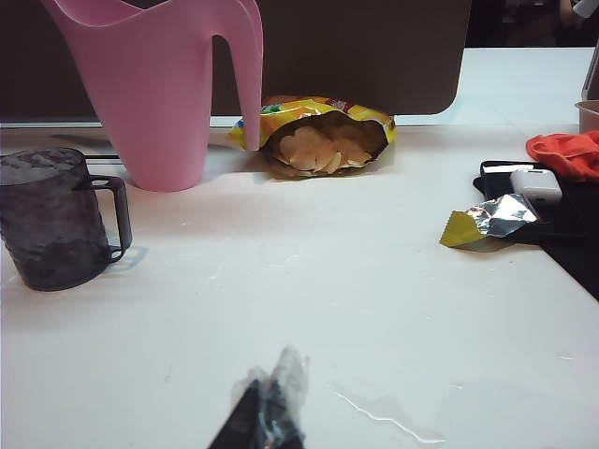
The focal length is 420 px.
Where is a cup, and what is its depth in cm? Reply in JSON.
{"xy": [52, 233], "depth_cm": 32.9}
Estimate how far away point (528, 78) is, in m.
0.948
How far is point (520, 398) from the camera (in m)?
0.256
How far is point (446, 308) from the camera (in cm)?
32.5
